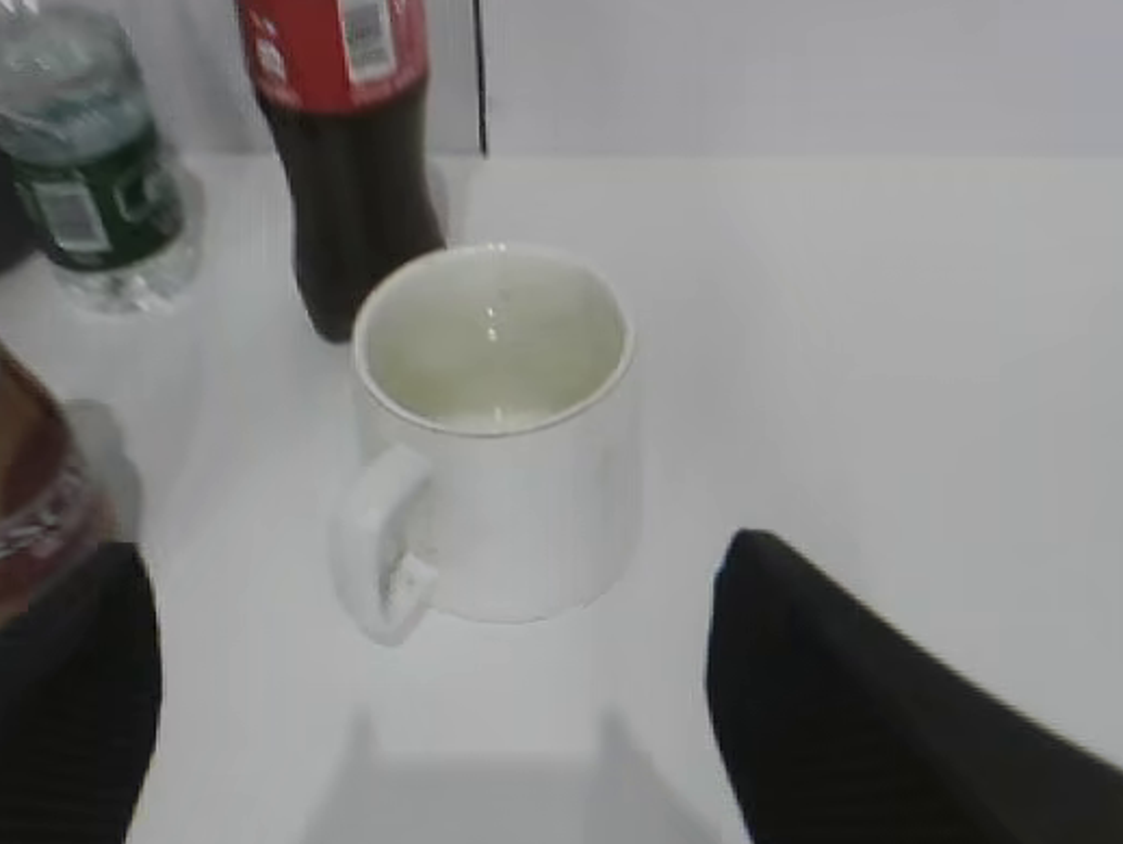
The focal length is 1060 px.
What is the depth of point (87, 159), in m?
0.377
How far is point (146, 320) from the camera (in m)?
0.419
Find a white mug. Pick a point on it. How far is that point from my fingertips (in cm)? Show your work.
Where the fingertips would meet: at (438, 622), depth: about 12.1 cm
White mug: at (491, 508), depth: about 27.2 cm
Forward = object depth - fingertip depth = 27.2 - 12.1 = 15.1 cm
Right of the fingertips: about 1.2 cm
Down from the fingertips: about 0.3 cm
Distance = sqrt(forward^2 + right^2 + down^2) = sqrt(15.1^2 + 1.2^2 + 0.3^2) = 15.2 cm
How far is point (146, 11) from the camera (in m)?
0.463
